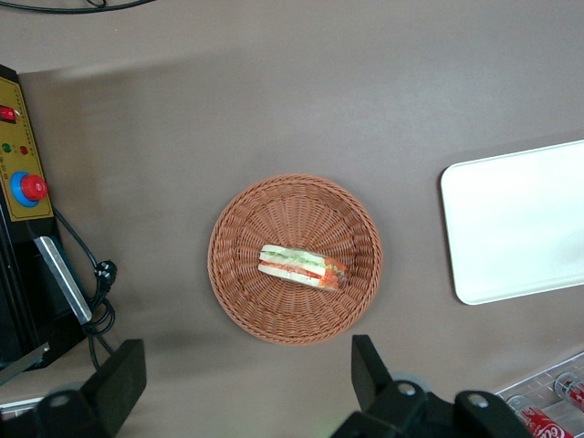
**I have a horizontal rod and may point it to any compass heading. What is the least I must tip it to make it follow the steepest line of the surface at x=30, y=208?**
89 degrees

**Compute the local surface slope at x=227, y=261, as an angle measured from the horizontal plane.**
57 degrees

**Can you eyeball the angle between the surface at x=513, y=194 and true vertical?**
90 degrees

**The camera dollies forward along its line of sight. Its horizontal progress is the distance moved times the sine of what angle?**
5 degrees

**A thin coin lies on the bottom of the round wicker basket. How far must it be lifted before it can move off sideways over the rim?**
4.5 centimetres

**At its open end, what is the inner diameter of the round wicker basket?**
27.2 centimetres

